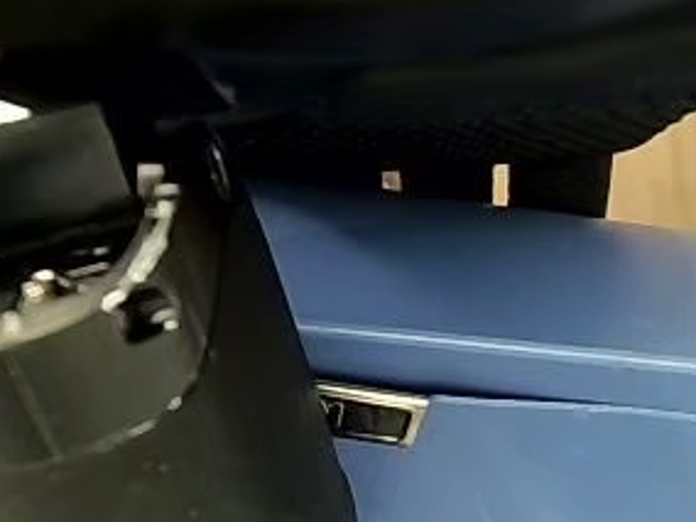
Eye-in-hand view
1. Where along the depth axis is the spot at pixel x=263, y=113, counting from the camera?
About 6.2cm
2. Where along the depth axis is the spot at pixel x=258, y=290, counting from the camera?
About 6.5cm
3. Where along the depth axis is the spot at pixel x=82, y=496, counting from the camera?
About 6.0cm
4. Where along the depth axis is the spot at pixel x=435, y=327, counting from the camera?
About 8.2cm
